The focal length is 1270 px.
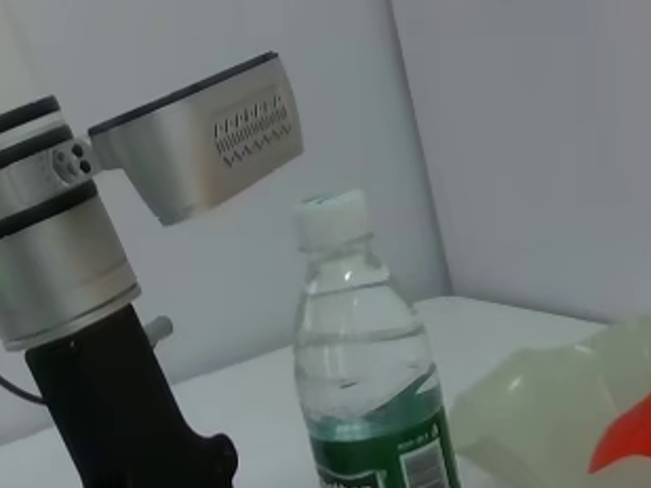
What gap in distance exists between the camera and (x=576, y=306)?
0.923 m

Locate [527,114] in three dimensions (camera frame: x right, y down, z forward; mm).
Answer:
(144, -92, 909)

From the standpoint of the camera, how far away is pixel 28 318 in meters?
0.462

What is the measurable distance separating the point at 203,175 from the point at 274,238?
1.880ft

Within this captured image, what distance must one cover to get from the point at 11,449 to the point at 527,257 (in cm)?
40.5

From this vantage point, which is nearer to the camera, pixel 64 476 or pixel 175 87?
pixel 64 476

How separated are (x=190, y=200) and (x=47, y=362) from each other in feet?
0.268

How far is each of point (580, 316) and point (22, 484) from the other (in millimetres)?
407

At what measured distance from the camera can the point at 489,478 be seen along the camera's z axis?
659 millimetres

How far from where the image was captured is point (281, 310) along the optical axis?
1034 mm

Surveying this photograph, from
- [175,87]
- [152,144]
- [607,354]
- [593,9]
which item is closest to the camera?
[152,144]

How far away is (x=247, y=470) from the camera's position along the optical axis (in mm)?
761

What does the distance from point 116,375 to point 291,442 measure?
33.2 centimetres

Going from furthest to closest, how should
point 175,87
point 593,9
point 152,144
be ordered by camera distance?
1. point 175,87
2. point 593,9
3. point 152,144

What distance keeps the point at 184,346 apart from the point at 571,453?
443 mm

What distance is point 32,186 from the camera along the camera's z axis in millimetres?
457

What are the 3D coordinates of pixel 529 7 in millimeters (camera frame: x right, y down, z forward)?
(139, -161, 871)

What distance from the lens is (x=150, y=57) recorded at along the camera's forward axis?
0.967 meters

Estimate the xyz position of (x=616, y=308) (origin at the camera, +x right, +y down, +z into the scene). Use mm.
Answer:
(200, 44, 881)

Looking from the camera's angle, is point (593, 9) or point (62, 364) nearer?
point (62, 364)

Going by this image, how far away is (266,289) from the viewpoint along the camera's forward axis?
1.027 m

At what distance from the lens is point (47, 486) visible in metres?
0.811

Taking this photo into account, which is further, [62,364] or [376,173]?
[376,173]
